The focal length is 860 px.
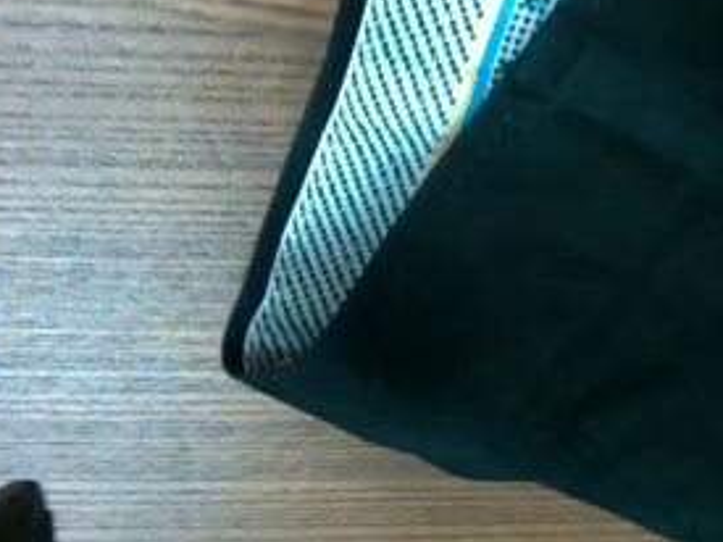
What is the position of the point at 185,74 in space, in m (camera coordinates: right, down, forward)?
(-0.027, -0.031, 0.134)

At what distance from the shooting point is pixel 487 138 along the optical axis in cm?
13.8

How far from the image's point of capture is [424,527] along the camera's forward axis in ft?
0.593

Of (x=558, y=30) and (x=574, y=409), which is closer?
(x=558, y=30)

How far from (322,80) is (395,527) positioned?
0.097 m

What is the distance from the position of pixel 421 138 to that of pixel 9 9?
0.214 feet

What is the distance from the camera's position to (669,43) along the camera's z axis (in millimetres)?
130

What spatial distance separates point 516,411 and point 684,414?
34mm

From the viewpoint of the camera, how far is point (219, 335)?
158 mm

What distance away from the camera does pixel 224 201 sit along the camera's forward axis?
0.145 meters

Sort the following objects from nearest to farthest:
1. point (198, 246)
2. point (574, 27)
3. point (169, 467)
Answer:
point (574, 27) → point (198, 246) → point (169, 467)

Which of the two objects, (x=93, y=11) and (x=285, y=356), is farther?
(x=285, y=356)

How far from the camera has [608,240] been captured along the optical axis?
147 mm

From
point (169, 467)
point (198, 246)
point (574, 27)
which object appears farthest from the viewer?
point (169, 467)

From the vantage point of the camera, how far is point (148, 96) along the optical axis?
0.136 m

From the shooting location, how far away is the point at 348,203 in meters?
0.144

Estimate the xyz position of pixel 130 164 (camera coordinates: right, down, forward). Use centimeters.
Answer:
(-3.7, -1.8, 14.2)

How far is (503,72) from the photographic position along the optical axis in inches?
5.22

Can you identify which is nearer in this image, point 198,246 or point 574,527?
point 198,246

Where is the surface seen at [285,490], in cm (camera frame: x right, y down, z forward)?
(-1.5, 4.4, 17.6)

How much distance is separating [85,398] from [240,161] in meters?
0.057

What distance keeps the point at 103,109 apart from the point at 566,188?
0.076 meters
